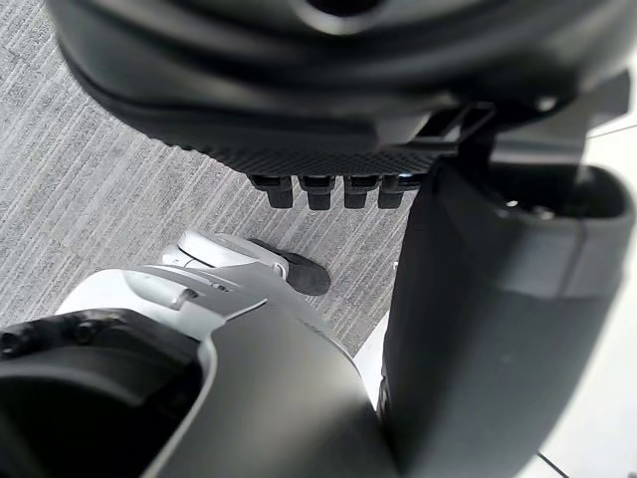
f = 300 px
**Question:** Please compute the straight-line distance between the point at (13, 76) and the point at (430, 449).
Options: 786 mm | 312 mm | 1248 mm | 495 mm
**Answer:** 786 mm

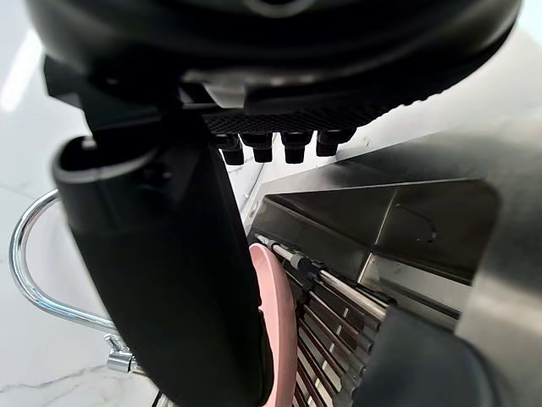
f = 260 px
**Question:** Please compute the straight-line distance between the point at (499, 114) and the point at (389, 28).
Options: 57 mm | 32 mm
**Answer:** 57 mm

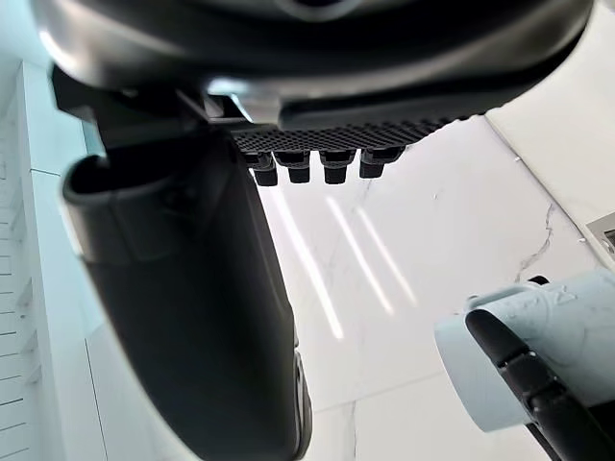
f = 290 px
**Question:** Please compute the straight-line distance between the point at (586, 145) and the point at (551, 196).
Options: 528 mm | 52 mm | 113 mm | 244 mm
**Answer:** 244 mm

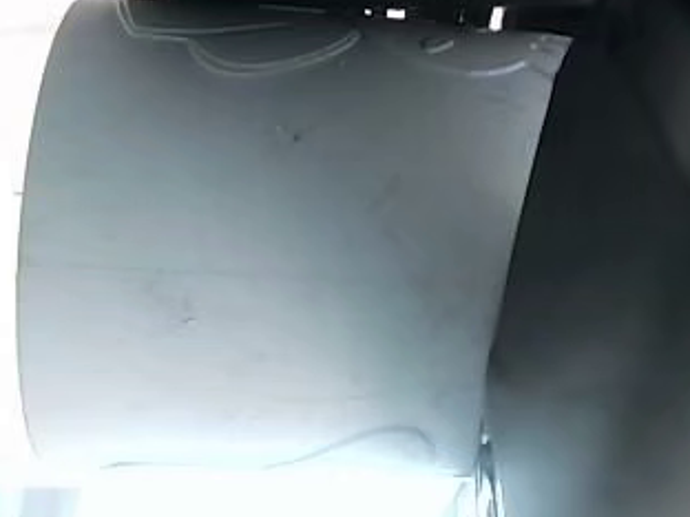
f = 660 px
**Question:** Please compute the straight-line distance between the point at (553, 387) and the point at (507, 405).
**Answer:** 10 mm.

